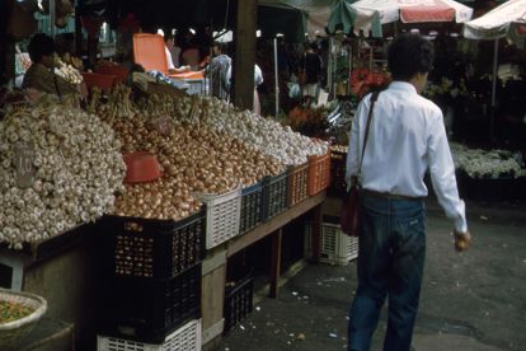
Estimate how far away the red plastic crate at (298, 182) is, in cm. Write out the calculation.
Opposite edges: (307, 162), (288, 207)
True size ≈ 43.1 cm
Size in the image = √((307 − 288)² + (207 − 162)²) = 49 px
Focal length ≈ 810 px
Depth = focal length × true size / size in the image = 810 × 43.1 / 49 = 712.5 cm
